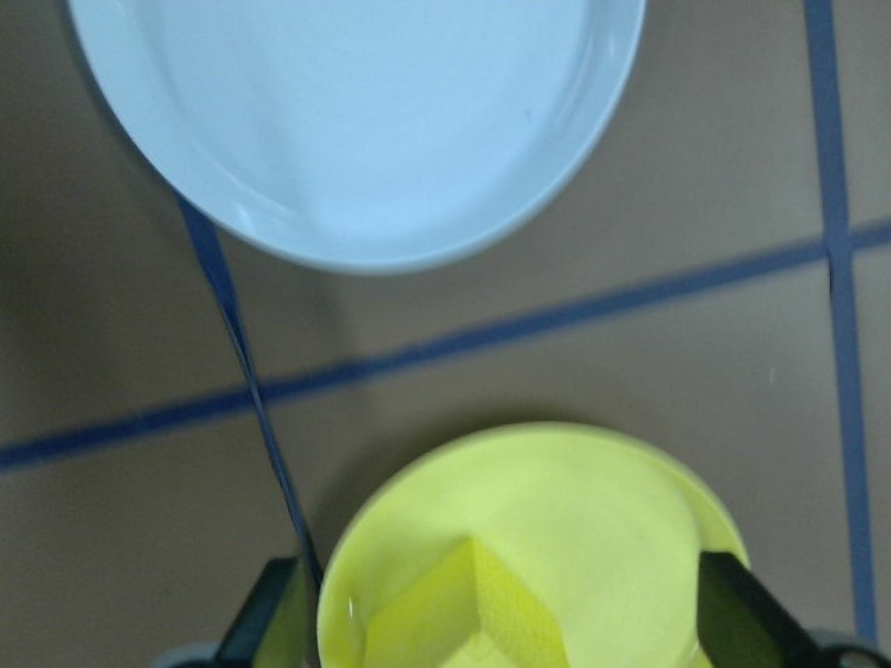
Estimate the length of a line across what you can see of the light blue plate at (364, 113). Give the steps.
Actual span ≈ 16.4 cm
Edge pixels: (130, 137), (599, 137)
Span in pixels = 599 − 130 = 469 px
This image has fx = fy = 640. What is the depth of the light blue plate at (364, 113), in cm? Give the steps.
Depth = focal length × actual span ÷ span in pixels = 640 × 16.4 ÷ 469 = 22.4 cm
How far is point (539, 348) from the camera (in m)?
0.261
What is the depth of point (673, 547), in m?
0.283
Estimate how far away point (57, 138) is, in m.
0.234
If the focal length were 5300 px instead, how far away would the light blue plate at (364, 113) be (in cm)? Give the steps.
Depth = focal length × actual span ÷ span in pixels = 5300 × 16.4 ÷ 469 = 185.3 cm
